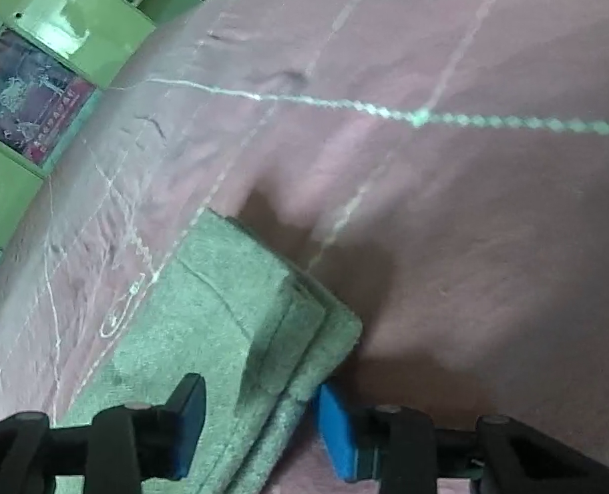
Which one is closer to the lens, the surface at [362, 279] or the surface at [376, 368], in this image?
The surface at [376, 368]

What's the distance to the surface at [408, 71] from the camera position? Report lengths in inches.
About 8.8 inches

What's the distance to the surface at [358, 244] from the camera position? Report lengths in inches.
About 7.4 inches

If I'm looking through this camera, how far away is the surface at [569, 35]? Report lengths in inches.
About 6.4 inches

Which is closer to where the photo was taken from, the surface at [481, 181] or the surface at [52, 397]?
The surface at [481, 181]

Measure how far the surface at [481, 181] and the surface at [376, 368] are from each other. Report lengths in inches.
About 2.8 inches

